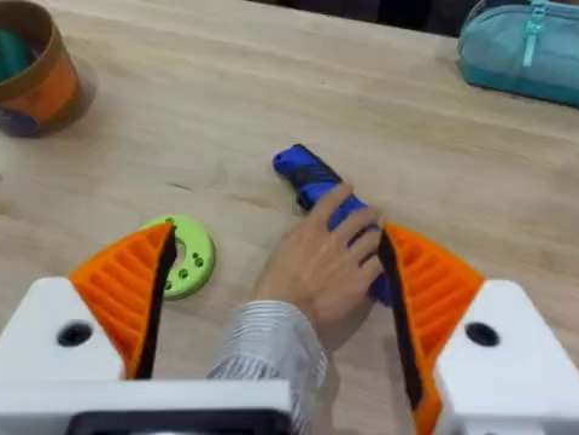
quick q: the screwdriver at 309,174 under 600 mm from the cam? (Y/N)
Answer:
Y
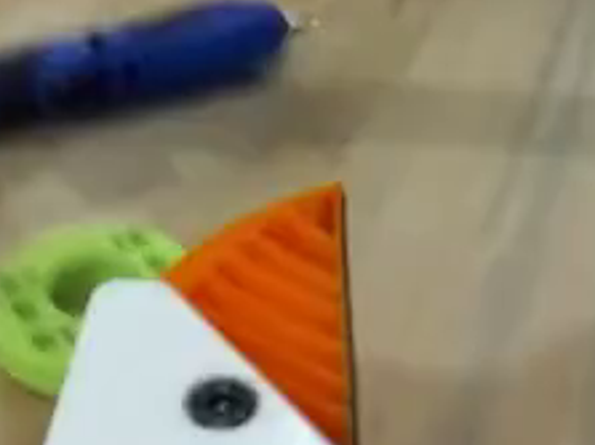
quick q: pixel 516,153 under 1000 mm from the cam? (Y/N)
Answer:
Y
